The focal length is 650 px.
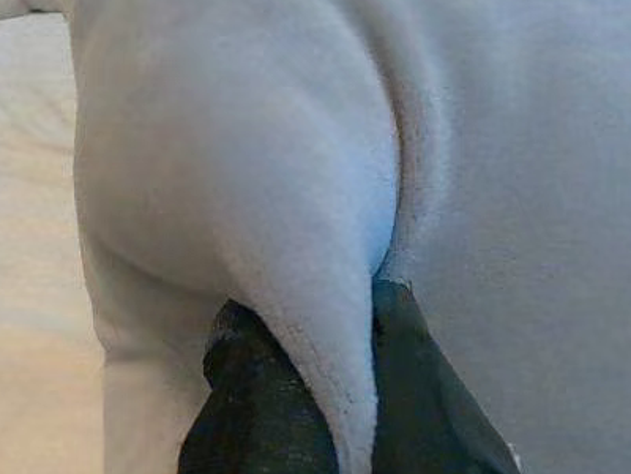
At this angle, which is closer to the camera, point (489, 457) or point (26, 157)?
point (489, 457)

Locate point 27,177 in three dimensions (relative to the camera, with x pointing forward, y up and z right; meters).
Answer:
(0.571, 0.054, -0.262)

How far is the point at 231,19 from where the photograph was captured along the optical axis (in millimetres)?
112

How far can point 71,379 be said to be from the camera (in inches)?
15.11

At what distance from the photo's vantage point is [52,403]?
36.8 centimetres

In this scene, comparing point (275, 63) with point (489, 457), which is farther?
point (275, 63)

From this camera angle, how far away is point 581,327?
0.332 feet

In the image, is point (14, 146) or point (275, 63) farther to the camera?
point (14, 146)

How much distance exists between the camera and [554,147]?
0.362 feet

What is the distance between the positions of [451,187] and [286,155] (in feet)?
0.11

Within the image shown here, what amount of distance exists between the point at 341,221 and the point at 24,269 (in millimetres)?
447

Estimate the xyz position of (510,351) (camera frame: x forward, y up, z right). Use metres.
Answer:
(0.095, -0.017, 0.028)

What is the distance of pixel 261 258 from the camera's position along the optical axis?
7.4 centimetres

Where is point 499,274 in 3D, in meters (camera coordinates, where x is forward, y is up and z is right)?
(0.101, -0.006, 0.028)

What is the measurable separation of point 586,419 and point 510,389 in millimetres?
15

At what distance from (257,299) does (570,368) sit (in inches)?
2.13

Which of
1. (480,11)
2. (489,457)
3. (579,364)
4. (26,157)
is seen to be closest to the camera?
(489,457)

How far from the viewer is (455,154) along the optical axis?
10.8 cm

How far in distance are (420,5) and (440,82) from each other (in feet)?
0.06

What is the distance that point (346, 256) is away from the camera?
0.07m

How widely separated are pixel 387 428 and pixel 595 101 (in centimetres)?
7.8

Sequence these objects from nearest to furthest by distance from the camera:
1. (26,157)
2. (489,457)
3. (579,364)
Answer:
(489,457) → (579,364) → (26,157)

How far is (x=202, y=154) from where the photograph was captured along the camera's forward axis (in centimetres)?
8.9
